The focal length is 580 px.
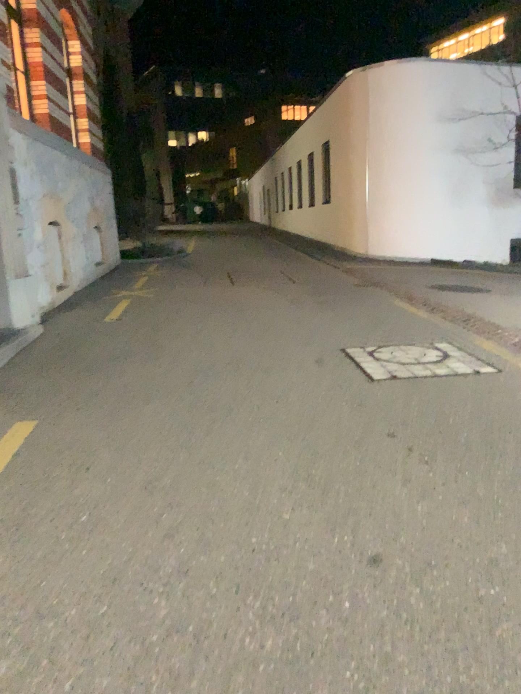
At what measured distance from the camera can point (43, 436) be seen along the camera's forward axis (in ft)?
12.2

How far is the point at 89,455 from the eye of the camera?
11.3 feet

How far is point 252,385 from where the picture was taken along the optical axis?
466 cm

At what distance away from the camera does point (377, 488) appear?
2.95 m

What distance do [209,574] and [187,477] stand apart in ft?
2.87

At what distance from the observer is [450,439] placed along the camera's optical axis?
3521 mm

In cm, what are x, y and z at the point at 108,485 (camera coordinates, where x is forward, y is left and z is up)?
(304, 79, -77)

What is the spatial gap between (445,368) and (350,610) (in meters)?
2.97

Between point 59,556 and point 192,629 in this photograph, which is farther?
point 59,556

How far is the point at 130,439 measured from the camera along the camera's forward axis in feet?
12.0

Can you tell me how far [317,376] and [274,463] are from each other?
64.8 inches

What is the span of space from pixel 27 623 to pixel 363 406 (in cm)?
267

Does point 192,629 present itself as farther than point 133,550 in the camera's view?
No

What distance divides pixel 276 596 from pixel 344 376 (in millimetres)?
2784

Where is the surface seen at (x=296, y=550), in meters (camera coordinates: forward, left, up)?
(2.42, -0.15, -0.89)

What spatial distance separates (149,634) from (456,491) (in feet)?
5.48

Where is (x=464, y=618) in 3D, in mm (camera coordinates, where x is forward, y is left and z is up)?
(2037, -722, -984)

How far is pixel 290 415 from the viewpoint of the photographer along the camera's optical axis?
4.02 metres

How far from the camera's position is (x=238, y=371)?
4.98 meters

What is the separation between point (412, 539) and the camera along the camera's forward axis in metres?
2.49
